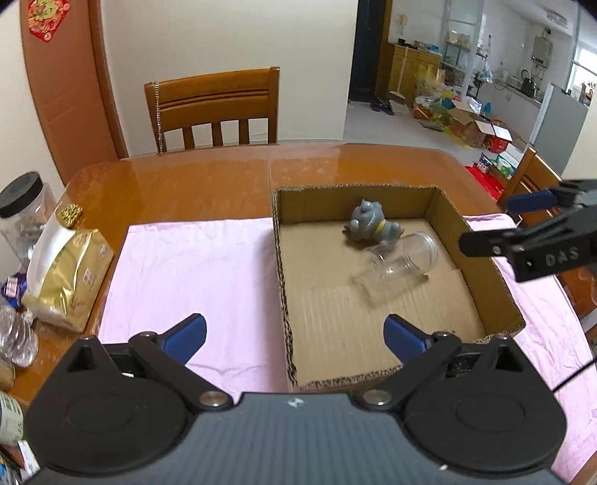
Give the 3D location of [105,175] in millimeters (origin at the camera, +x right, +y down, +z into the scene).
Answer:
(-421, -169, 496)

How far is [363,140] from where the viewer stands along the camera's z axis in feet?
7.554

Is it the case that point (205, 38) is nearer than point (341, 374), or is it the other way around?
point (341, 374)

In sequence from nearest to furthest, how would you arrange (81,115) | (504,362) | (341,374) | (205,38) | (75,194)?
(504,362) < (341,374) < (75,194) < (81,115) < (205,38)

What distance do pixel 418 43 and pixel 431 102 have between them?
2.932ft

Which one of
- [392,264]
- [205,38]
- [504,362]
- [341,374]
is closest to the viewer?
[504,362]

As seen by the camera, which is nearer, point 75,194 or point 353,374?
point 353,374

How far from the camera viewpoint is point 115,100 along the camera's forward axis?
5.045 feet

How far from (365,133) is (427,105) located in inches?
54.44

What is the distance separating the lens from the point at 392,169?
1.754ft

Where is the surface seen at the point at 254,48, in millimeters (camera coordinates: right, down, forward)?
(-275, -1361, 1489)

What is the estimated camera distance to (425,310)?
0.295 metres

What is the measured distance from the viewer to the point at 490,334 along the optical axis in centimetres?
26.4

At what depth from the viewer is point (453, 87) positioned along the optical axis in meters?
2.945

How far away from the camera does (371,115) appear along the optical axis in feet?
9.212

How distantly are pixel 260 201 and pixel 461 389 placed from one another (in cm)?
41.2

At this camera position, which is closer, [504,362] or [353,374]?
[504,362]

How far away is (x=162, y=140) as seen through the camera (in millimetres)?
686

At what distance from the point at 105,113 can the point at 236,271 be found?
2052 mm

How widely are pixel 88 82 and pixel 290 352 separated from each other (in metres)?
2.076

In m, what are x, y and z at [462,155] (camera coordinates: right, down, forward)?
(1.698, -0.973, 2.338)

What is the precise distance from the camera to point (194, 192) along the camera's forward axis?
45.2 centimetres

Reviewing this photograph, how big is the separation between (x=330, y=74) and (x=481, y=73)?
3089mm
